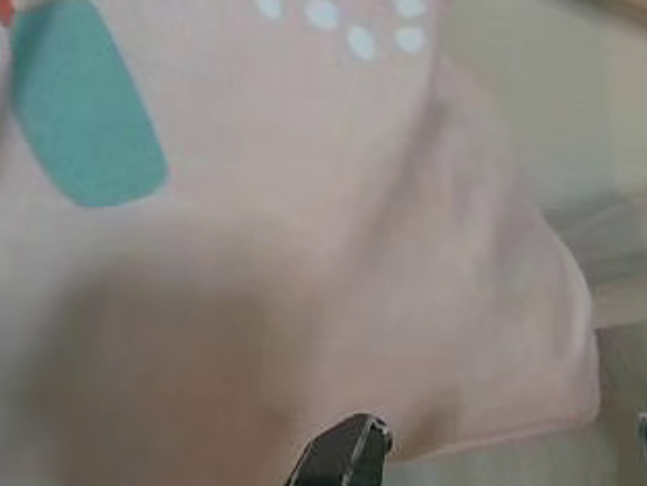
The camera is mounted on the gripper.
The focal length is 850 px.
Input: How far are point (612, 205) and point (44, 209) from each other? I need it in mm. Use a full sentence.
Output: Point (612, 205) and point (44, 209) sit about 160 millimeters from each other.
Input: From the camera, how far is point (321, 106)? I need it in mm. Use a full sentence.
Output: Point (321, 106) appears at a camera distance of 177 millimeters.
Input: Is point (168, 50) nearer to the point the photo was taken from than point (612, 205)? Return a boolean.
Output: true
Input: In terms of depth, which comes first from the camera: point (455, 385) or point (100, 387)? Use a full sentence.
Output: Of point (455, 385) and point (100, 387), the camera is closer to point (100, 387).
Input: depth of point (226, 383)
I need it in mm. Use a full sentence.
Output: The estimated depth of point (226, 383) from the camera is 186 millimeters.
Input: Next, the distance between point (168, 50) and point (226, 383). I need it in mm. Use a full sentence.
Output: A straight line from point (168, 50) to point (226, 383) would be 70 millimeters long.
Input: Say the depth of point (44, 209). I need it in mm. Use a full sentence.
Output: Seen from the camera, point (44, 209) lies at a depth of 168 millimeters.
